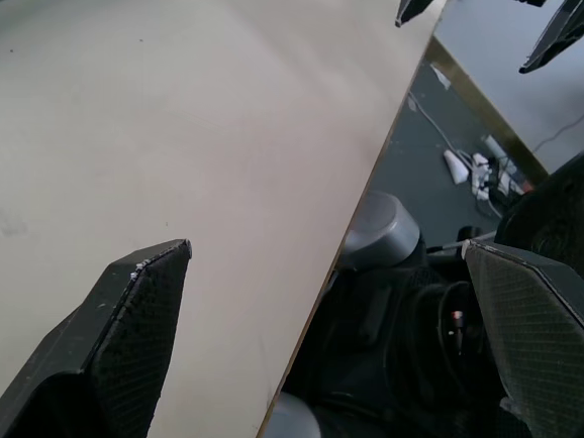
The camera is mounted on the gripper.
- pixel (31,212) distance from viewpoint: 0.136 m
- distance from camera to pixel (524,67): 0.203 m
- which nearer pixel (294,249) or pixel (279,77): pixel (294,249)
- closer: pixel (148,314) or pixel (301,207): pixel (148,314)
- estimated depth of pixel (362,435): 0.283 m
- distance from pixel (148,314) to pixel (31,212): 0.091 m
